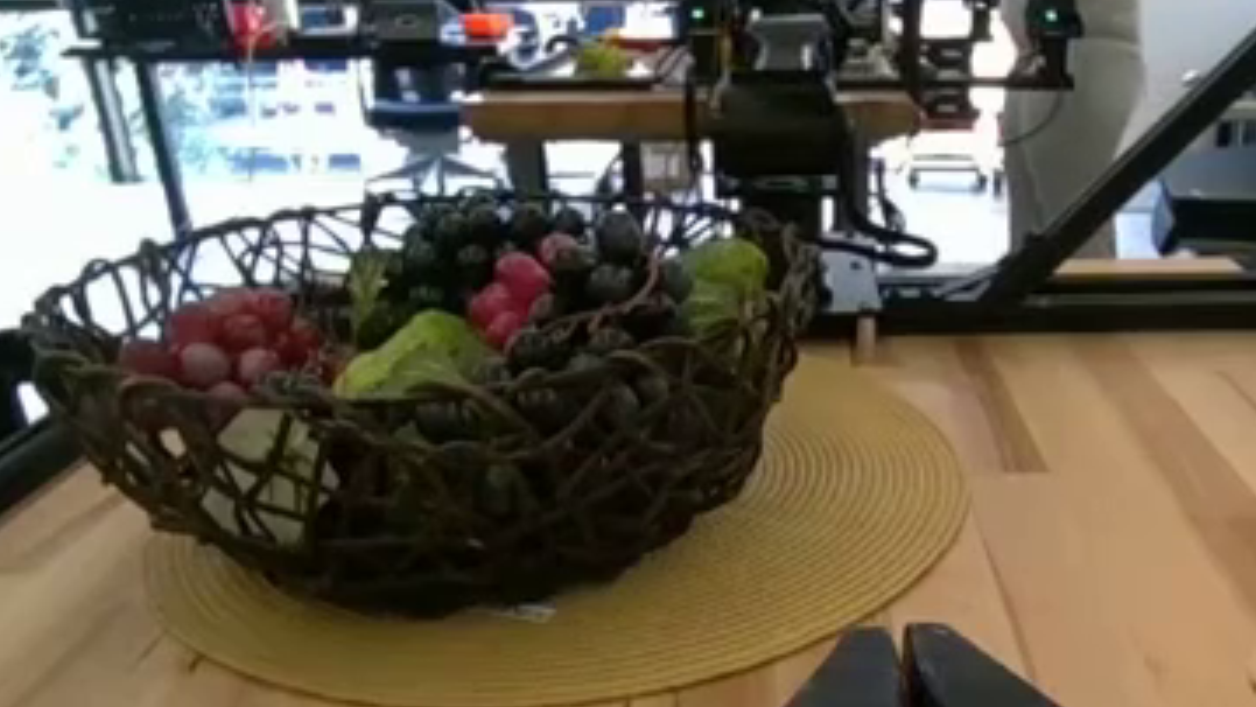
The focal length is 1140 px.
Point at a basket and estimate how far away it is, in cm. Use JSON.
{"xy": [474, 491], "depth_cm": 37.6}
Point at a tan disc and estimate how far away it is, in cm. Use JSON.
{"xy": [837, 526], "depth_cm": 49.6}
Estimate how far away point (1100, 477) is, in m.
0.540
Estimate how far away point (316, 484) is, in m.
0.372
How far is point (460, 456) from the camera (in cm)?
36.5
